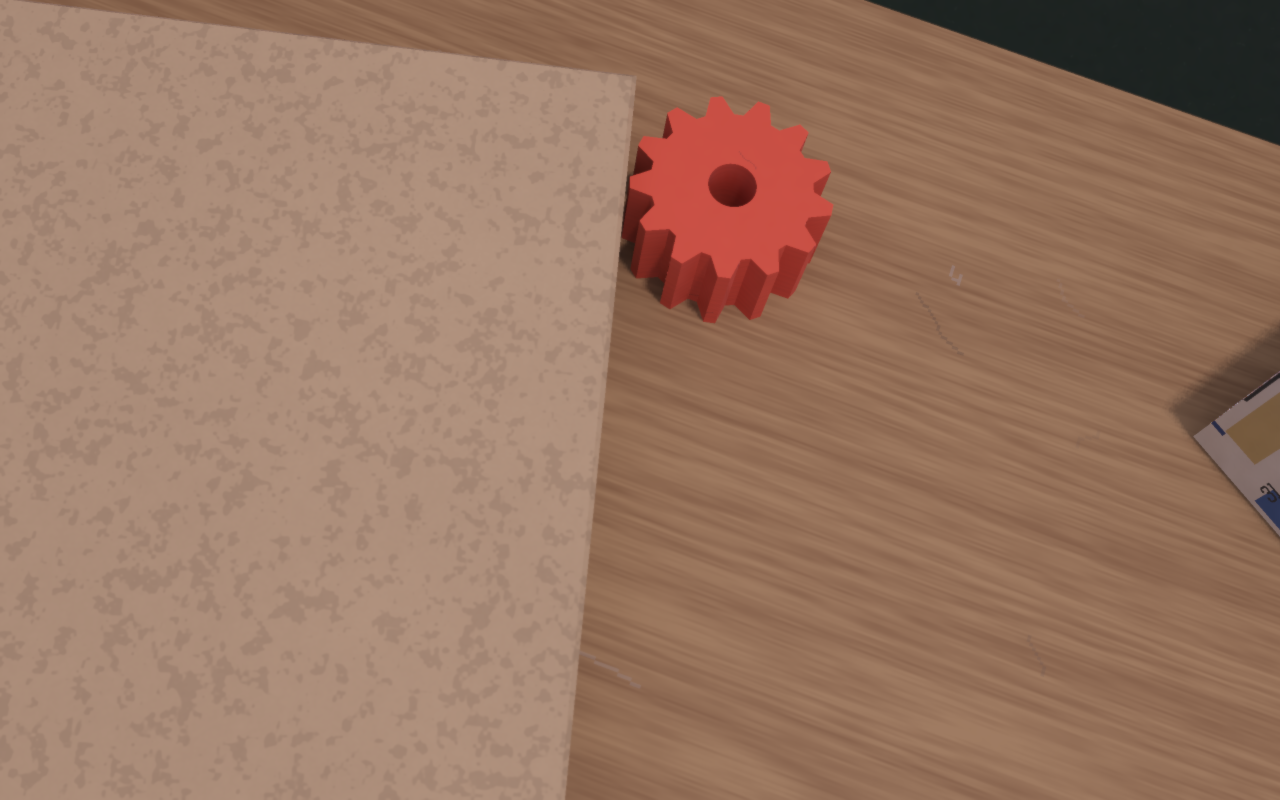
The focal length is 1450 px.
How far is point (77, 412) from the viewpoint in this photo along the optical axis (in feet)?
0.700

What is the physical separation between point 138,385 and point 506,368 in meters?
0.055

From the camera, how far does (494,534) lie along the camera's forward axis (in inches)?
8.37

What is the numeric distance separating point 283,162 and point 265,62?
1.9 centimetres

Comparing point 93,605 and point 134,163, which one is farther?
point 134,163

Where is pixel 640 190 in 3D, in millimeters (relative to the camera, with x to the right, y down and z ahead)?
(0, -35, 242)

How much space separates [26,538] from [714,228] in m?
0.116

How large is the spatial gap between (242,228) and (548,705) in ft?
0.290

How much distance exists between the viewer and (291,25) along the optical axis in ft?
0.881

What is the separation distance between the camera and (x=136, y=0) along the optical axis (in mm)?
267

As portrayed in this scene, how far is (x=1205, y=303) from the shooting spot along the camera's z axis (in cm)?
26.5

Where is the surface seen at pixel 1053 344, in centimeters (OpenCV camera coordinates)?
(7.4, -1.0, 25.9)

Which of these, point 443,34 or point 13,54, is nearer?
point 13,54

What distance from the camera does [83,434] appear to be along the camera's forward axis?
0.697ft

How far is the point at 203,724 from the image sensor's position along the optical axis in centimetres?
19.9

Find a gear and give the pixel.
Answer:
[713,234]

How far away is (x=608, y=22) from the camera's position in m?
0.275

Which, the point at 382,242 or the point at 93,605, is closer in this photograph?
the point at 93,605
